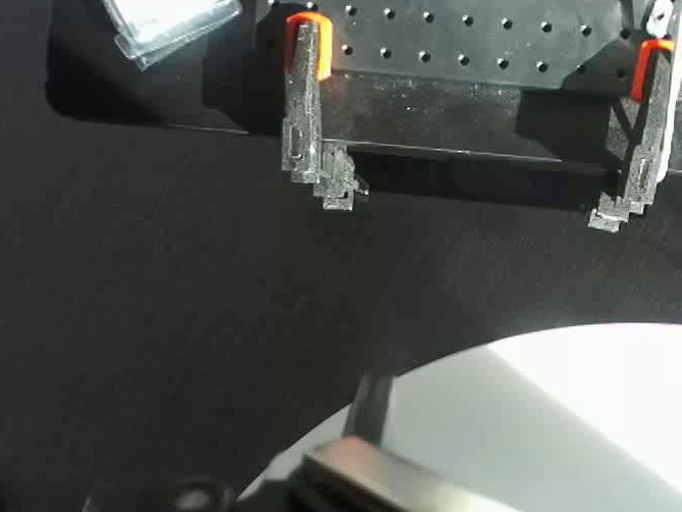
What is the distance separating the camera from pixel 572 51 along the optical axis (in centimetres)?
48.6

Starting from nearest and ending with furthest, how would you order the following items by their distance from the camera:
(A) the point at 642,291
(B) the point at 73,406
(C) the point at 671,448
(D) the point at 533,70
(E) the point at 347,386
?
(D) the point at 533,70, (C) the point at 671,448, (A) the point at 642,291, (E) the point at 347,386, (B) the point at 73,406

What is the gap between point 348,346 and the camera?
145.0cm

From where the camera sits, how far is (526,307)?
137.3 centimetres

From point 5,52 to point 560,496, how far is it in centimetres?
141.1

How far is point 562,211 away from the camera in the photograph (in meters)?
1.361

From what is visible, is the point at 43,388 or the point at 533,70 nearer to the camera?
the point at 533,70

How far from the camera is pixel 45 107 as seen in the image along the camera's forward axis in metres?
1.587

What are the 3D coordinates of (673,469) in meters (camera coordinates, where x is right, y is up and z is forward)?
(0.300, -0.194, 0.633)

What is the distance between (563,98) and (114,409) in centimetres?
127.5

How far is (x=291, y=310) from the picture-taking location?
147.6 centimetres

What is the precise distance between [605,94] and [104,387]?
1.294m

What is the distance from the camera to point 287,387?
58.06 inches

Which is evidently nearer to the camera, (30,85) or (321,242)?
(321,242)

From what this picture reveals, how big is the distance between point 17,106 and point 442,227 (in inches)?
34.20

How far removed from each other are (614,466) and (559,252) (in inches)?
30.04

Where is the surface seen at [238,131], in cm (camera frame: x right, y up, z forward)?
(-6.8, 8.5, 53.3)

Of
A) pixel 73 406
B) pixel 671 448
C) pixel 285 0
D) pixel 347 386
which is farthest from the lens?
pixel 73 406

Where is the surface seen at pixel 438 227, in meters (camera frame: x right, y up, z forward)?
(0.186, 0.053, 1.411)

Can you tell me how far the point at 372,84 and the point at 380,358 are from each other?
974mm

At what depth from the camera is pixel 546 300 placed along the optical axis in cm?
136.5

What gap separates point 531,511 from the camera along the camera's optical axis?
0.658 meters

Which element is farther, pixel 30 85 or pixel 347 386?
pixel 30 85
